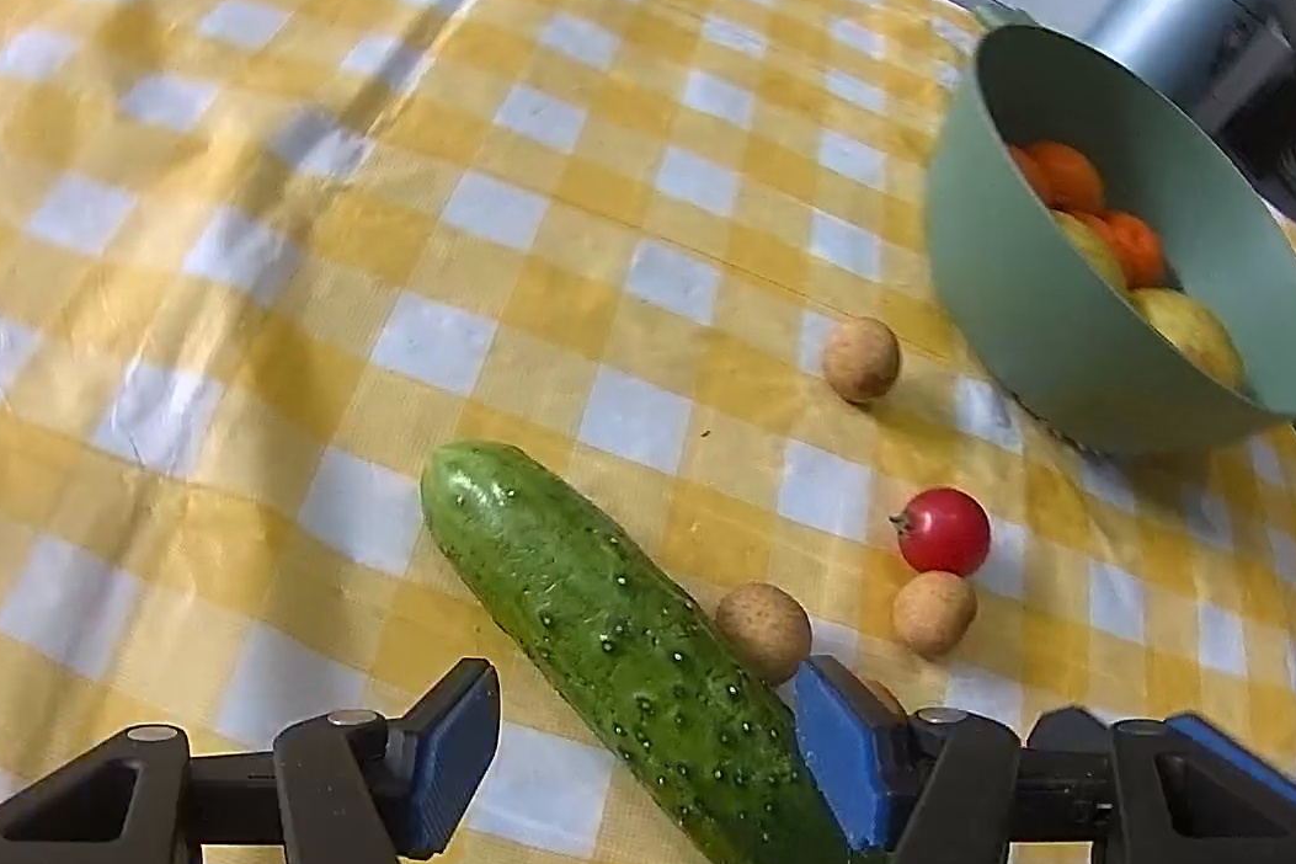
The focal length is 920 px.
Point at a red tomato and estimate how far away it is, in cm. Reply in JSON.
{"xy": [945, 528], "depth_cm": 26.3}
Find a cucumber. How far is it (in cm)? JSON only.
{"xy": [624, 645], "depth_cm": 19.7}
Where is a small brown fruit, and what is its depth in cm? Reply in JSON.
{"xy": [863, 356], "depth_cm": 28.5}
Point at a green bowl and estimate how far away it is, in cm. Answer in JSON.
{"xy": [1055, 334], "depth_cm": 28.1}
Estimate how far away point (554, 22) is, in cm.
35.4
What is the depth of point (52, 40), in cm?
26.5
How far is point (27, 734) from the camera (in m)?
0.17
